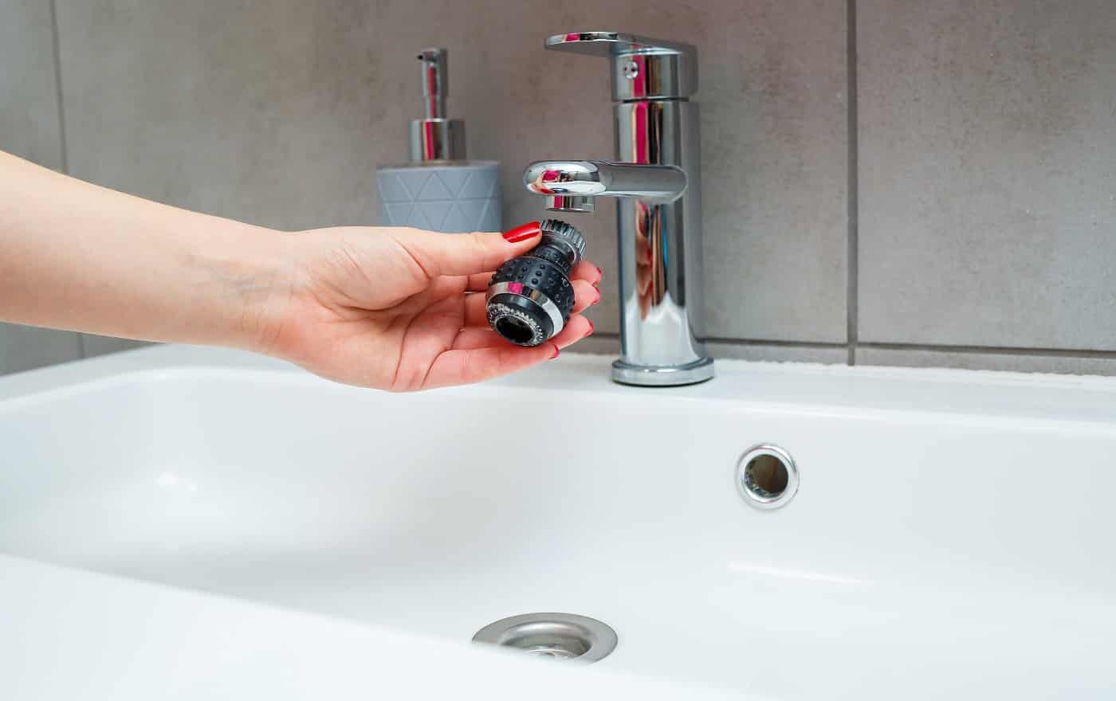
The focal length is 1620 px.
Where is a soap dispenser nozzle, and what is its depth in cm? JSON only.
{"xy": [434, 117], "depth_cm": 96.5}
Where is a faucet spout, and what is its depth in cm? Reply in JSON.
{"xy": [602, 183], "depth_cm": 79.9}
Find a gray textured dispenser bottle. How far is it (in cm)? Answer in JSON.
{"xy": [438, 170], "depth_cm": 94.9}
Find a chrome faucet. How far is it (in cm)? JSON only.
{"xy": [644, 201], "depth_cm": 88.4}
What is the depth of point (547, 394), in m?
0.903
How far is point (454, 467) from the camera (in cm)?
92.6
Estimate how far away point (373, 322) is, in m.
0.814
